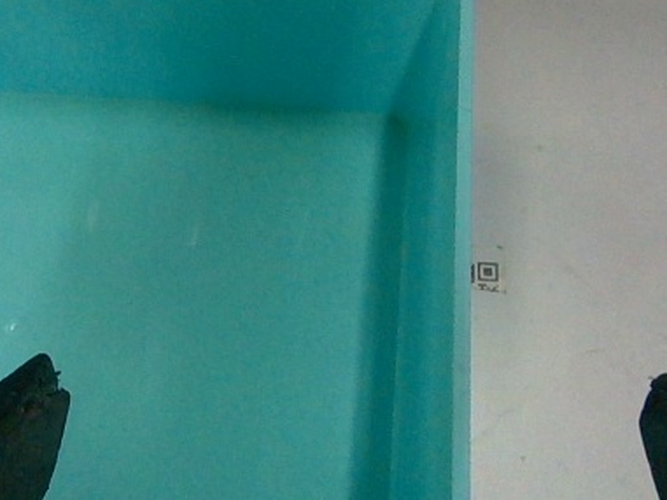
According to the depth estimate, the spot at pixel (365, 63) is 27.3cm from the camera.
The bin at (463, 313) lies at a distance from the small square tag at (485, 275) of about 11.4cm.
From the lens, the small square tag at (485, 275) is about 27.6cm away.
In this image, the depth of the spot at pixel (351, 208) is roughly 28.6cm.
